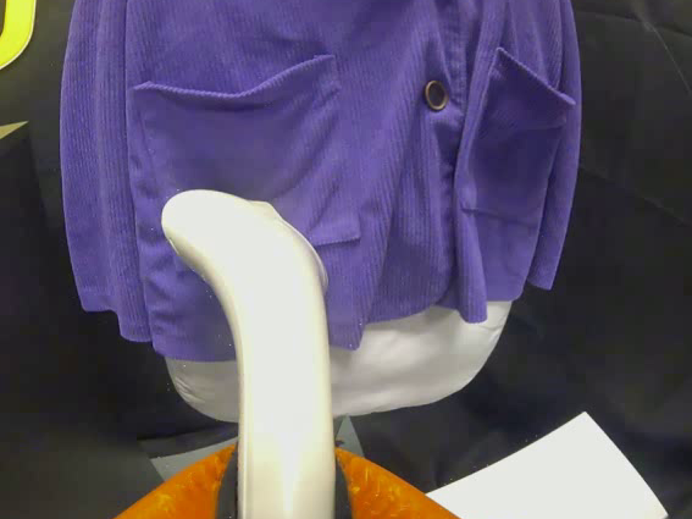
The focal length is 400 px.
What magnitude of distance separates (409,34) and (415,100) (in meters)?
0.05

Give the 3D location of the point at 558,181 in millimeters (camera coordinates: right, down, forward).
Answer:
(186, -79, 307)

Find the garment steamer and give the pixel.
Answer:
[273,387]

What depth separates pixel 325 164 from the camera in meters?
0.24

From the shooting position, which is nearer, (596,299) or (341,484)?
(341,484)

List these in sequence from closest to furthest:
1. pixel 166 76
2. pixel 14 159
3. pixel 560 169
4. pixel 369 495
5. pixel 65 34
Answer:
1. pixel 369 495
2. pixel 166 76
3. pixel 14 159
4. pixel 560 169
5. pixel 65 34

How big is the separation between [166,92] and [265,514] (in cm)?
23.0

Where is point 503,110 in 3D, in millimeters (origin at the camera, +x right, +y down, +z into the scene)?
(111, -116, 242)

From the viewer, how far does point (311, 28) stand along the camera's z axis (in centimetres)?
20.2

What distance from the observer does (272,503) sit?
92 mm

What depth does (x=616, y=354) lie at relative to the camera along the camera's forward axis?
604 mm

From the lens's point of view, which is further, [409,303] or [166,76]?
[409,303]

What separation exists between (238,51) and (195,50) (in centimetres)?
2.5

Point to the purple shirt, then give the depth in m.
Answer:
(286, 71), 0.206 m

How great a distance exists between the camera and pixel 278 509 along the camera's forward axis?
90 millimetres

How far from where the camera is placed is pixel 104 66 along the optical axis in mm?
184

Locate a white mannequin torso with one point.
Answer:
(394, 371)

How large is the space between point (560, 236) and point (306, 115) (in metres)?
0.25

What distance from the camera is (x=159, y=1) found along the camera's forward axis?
0.17 meters

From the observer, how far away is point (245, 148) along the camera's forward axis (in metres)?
0.22
